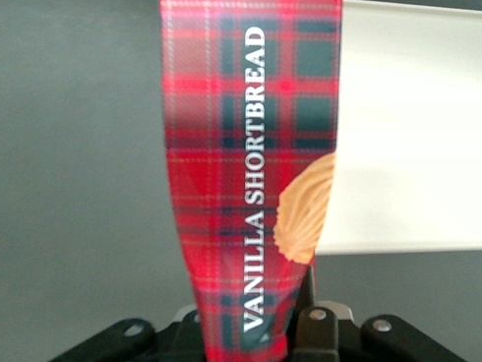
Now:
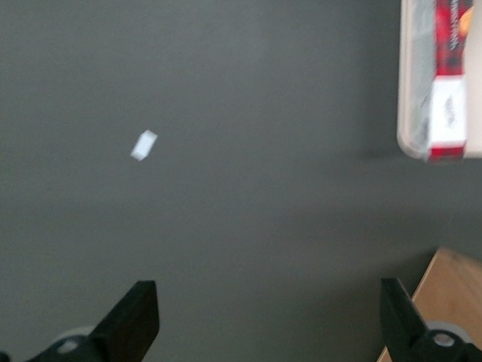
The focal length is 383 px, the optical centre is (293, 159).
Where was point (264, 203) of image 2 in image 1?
[59, 316]
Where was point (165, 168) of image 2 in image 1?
out of view
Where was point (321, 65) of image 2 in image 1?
[139, 134]
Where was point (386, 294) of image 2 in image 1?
on the gripper
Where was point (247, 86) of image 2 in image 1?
[32, 158]
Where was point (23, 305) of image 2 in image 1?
out of view
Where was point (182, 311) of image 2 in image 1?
out of view
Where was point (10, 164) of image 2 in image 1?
out of view
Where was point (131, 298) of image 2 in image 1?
on the gripper
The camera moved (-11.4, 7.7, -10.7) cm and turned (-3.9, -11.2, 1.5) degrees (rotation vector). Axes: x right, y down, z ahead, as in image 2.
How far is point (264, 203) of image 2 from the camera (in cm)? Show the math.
Same point in image 1: (59, 316)
Lens distortion: small
Without the rotation = (59, 316) rotated by (3.9, 11.2, -1.5) degrees = (159, 278)
Shift in x = 159 − 264 = -105 px
Pixels from centre = 159 − 293 = -134 px
Depth = (focal length × move right − pixels from centre × move ahead) ÷ shift = (383 × (-11.4) − (-134) × (-10.7)) ÷ (-105) = (-4366.2 − 1433.8) ÷ (-105) = -5800 ÷ (-105) = 55.2 cm
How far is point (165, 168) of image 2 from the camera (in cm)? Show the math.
Same point in image 1: out of view, so can't triangulate
Estimated depth ≈ 54.3 cm
